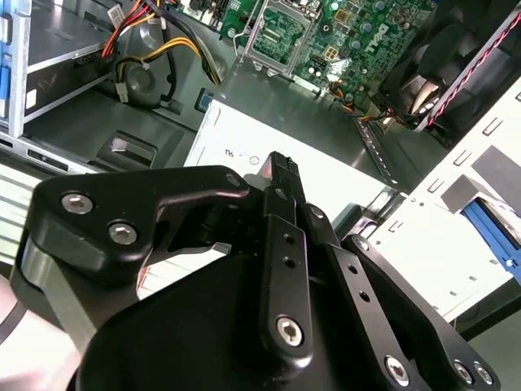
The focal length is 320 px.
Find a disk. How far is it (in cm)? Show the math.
Pixel: (492, 236)
Opposite edges: (490, 247), (507, 234)
Size in pixels = sqrt((507 - 490)^2 + (247 - 234)^2) = 21 px
Physical size: about 2.0 cm
Distance from the camera = focal length * physical size / size in pixels = 320 * 2.0 / 21 = 30.5 cm
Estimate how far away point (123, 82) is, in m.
0.33
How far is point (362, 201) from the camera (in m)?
0.23
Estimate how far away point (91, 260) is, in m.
0.07
